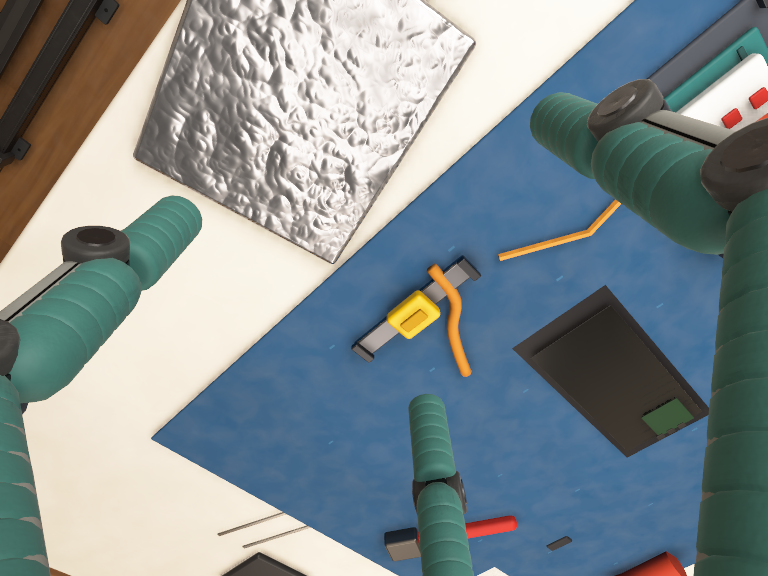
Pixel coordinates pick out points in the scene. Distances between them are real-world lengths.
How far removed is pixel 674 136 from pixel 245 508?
3.106ft

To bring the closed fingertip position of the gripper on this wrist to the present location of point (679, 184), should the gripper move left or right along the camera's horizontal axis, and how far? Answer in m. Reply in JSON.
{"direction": "right", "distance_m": 0.047}

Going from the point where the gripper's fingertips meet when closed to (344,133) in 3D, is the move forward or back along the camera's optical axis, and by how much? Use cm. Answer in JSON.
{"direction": "forward", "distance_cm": 33.5}

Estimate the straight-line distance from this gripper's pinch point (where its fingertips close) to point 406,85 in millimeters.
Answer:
371

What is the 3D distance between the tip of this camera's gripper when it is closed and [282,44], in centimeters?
38.6

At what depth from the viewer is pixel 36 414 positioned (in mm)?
732

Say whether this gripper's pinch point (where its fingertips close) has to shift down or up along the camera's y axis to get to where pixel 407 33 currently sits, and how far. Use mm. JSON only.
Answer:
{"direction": "up", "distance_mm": 242}

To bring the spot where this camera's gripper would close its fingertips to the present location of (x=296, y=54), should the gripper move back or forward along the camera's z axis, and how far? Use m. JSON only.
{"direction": "forward", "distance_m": 0.295}

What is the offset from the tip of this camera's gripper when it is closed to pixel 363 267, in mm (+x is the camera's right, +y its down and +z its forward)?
(-27, -18, 427)

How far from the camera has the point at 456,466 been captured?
79.6 centimetres

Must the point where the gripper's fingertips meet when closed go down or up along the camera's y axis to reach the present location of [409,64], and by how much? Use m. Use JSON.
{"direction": "up", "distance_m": 0.218}

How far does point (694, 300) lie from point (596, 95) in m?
0.325

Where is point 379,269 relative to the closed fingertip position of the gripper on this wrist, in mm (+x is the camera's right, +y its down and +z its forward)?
(-6, -16, 429)

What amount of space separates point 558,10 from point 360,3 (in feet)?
0.644

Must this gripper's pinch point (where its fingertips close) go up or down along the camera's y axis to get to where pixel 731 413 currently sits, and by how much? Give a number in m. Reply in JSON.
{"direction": "down", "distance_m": 0.021}

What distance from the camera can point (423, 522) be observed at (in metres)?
0.153

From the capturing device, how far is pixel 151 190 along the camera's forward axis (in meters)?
0.547

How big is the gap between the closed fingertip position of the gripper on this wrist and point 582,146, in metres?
0.079

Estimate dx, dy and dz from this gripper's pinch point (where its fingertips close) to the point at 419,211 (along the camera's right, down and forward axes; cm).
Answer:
(4.2, -8.4, 38.9)

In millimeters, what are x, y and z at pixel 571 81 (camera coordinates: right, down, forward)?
(197, -216, 483)
